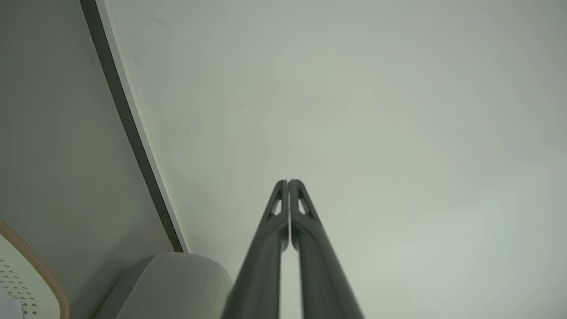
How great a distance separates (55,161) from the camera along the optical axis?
0.45 m

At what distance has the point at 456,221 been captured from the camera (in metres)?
0.82

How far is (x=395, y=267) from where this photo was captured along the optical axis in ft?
3.16

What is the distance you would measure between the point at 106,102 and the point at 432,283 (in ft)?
4.88

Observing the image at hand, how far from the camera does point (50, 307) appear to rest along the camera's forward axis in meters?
0.33

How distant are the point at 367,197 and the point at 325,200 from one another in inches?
5.95

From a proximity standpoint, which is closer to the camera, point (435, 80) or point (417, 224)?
point (435, 80)

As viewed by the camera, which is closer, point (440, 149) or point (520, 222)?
point (440, 149)

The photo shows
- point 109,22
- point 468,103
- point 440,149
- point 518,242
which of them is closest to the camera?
point 109,22

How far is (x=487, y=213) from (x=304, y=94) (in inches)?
32.65

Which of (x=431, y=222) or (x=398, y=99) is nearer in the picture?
(x=398, y=99)

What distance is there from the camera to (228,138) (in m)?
0.67

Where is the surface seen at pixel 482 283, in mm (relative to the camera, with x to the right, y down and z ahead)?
(980, 564, 1017)

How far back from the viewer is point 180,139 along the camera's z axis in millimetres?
676

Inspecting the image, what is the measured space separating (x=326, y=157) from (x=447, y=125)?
0.37 metres

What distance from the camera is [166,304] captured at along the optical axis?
0.54 m

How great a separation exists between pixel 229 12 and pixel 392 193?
0.73 metres

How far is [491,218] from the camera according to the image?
0.80 m

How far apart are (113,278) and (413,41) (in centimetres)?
104.8

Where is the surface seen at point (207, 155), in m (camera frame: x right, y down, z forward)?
(-0.247, -0.045, 0.701)

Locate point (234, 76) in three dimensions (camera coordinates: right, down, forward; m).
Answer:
(-0.130, -0.248, 0.576)

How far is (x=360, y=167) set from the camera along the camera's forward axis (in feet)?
2.33

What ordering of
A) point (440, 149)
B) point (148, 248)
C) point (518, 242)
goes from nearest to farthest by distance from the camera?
point (440, 149)
point (148, 248)
point (518, 242)
